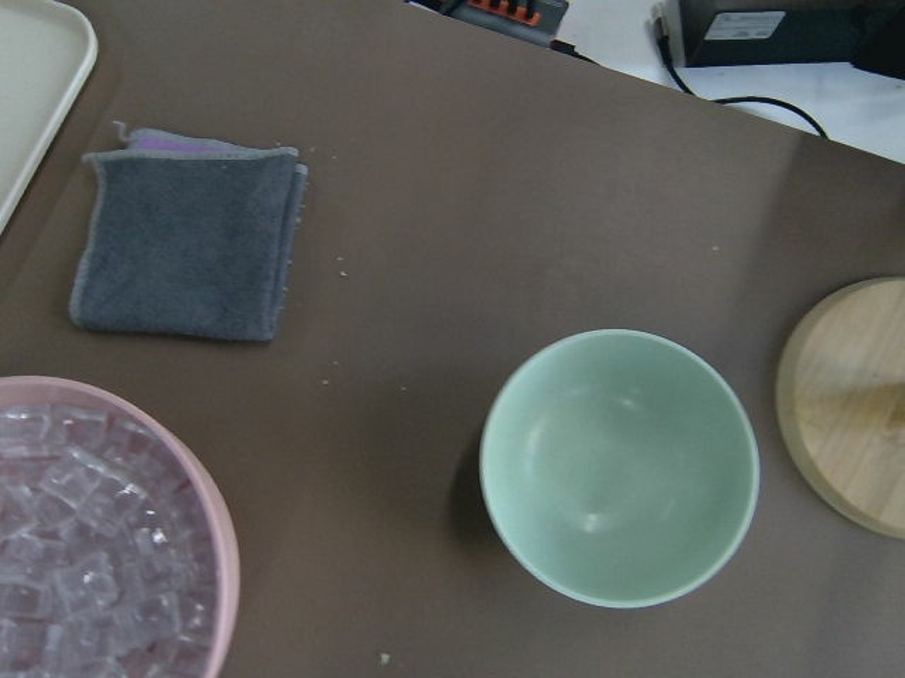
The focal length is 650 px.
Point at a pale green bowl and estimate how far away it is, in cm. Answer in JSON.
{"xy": [620, 469], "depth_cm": 36.6}
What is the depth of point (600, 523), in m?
0.359
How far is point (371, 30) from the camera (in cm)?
44.1
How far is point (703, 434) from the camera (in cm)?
33.9
